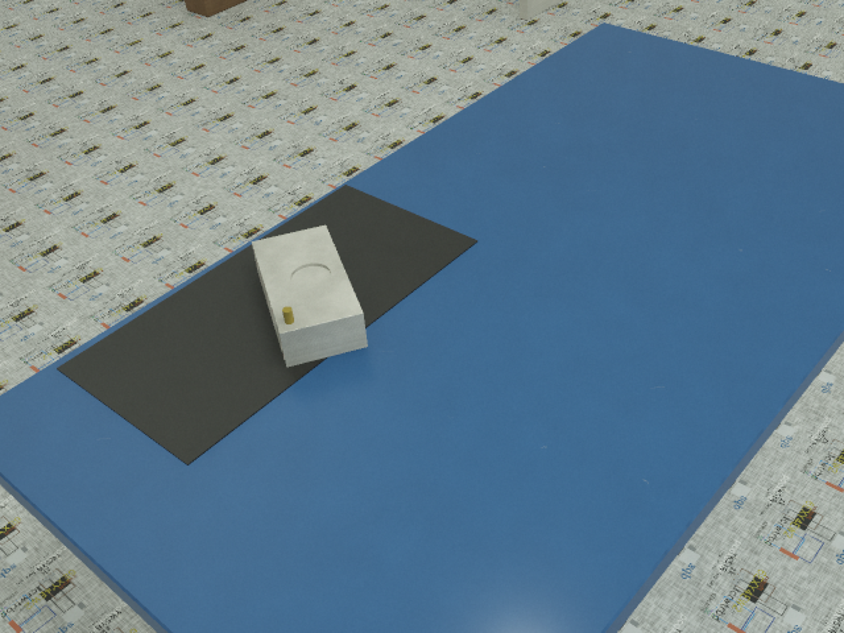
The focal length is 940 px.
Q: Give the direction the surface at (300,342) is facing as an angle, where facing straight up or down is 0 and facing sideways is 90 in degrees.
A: 90°
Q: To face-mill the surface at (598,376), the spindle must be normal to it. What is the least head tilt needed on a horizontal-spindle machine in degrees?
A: 90°
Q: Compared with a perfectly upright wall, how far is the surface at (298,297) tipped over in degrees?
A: 90°
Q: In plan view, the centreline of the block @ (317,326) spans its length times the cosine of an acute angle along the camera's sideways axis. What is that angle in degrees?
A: 73°
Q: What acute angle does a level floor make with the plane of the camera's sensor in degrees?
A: 50°
